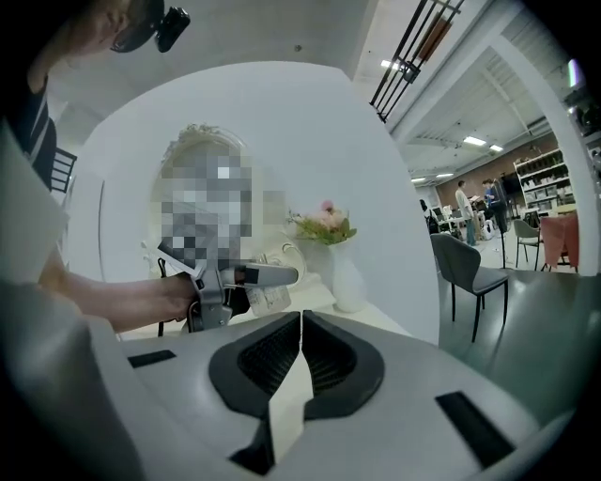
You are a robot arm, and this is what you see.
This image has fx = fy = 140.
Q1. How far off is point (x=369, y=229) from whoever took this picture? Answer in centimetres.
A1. 45.5 centimetres

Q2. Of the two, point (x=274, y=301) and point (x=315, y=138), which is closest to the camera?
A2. point (x=274, y=301)

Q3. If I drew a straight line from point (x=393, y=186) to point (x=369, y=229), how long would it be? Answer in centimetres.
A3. 21.6 centimetres

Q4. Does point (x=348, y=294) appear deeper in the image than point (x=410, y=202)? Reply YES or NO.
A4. NO

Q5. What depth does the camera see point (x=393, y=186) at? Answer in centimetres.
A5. 47.6 centimetres

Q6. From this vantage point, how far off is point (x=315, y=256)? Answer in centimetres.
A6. 41.9 centimetres

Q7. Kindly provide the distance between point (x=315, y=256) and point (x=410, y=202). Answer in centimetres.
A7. 45.0 centimetres

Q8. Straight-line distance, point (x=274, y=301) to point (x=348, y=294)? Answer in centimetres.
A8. 22.9 centimetres

